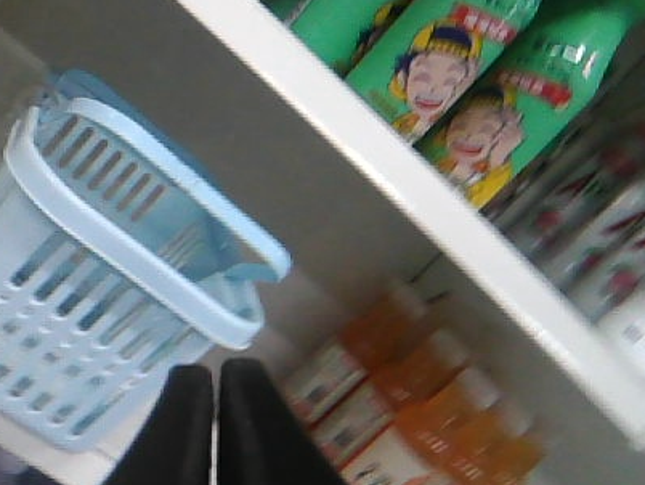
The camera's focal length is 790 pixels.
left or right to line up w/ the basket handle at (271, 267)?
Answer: right
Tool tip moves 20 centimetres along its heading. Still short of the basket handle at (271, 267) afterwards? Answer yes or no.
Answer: yes
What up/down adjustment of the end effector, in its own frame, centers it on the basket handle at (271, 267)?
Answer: down 14.1 centimetres
